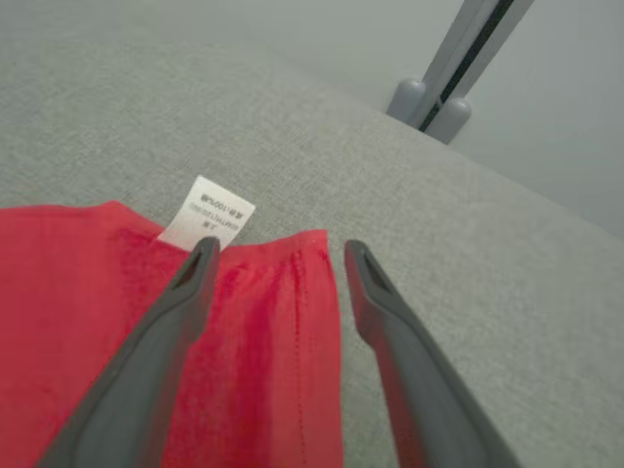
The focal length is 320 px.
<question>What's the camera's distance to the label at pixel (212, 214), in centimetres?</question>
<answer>It's about 14.8 cm away.</answer>
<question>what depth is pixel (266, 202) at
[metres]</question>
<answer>That's 0.175 m.</answer>
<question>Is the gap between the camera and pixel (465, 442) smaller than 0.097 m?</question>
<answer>Yes.</answer>
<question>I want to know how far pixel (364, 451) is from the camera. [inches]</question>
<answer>It's roughly 5.0 in from the lens.</answer>
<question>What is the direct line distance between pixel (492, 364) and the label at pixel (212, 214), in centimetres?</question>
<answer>They're about 15.6 cm apart.</answer>
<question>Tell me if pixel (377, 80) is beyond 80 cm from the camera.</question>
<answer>No.</answer>
